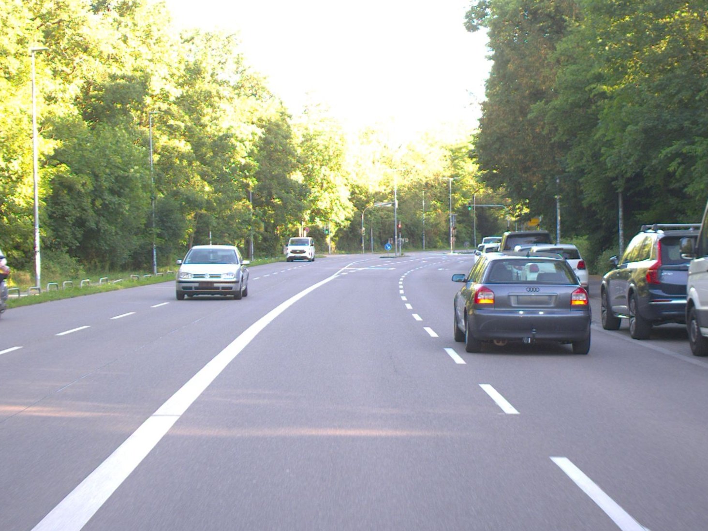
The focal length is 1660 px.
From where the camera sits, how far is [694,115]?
42.6 meters

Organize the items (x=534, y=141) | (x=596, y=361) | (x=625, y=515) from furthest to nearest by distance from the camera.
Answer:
(x=534, y=141) → (x=596, y=361) → (x=625, y=515)

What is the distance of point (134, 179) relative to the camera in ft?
251

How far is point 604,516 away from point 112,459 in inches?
149

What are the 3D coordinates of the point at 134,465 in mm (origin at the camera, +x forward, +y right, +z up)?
(11090, -1470, -1331)

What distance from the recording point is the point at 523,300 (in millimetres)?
21457

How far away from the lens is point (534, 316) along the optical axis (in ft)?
70.2

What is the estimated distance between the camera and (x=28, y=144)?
5973 cm

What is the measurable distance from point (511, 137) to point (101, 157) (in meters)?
18.1

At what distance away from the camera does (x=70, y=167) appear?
65.4 metres

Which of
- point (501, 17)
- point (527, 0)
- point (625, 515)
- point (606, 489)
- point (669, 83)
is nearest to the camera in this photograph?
point (625, 515)

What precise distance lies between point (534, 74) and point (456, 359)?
47.6 meters

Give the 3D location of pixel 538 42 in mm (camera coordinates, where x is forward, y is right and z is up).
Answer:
(71057, 7892, 9500)

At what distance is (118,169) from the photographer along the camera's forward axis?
7380cm

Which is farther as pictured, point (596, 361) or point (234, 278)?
point (234, 278)

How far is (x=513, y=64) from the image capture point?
7194cm

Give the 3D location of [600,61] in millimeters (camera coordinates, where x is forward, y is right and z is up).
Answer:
(56521, 8431, 6931)

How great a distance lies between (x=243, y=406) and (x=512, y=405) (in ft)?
8.18

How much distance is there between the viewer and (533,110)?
67439mm

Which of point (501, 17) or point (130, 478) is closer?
point (130, 478)

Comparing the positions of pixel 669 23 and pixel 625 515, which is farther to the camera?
pixel 669 23

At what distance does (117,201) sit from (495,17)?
19.2 metres

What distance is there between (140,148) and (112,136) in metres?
1.57
